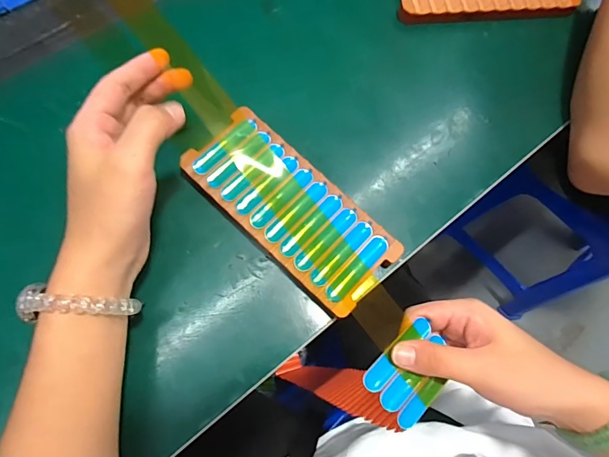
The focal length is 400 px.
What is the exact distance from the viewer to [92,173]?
0.721 feet

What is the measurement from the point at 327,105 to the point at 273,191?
3.96 inches

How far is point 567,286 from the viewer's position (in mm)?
890

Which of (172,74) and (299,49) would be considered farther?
(299,49)

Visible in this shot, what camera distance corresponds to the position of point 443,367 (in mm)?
251

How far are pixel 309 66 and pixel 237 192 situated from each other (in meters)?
0.142

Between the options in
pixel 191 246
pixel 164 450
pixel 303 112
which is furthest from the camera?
pixel 303 112

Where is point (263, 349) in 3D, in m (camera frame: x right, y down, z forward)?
(-0.030, 0.089, 0.292)

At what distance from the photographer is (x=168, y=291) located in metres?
0.300

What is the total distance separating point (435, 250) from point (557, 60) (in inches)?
31.90

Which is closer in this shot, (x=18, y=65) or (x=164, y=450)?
(x=164, y=450)

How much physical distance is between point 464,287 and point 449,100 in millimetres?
877

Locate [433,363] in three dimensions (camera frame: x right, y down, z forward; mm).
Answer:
(82, 85, 252)

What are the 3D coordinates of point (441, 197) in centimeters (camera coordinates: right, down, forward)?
(11.5, -2.6, 33.4)

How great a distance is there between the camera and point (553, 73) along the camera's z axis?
376 millimetres

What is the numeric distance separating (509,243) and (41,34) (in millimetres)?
1152

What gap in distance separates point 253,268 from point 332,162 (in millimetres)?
112

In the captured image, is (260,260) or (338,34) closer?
(260,260)

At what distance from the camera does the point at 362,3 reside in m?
0.390

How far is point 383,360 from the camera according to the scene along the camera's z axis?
0.861ft

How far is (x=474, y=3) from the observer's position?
14.94 inches

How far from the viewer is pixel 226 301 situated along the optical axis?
304mm

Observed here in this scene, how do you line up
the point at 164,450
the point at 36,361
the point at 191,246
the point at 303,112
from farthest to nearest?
1. the point at 303,112
2. the point at 191,246
3. the point at 164,450
4. the point at 36,361
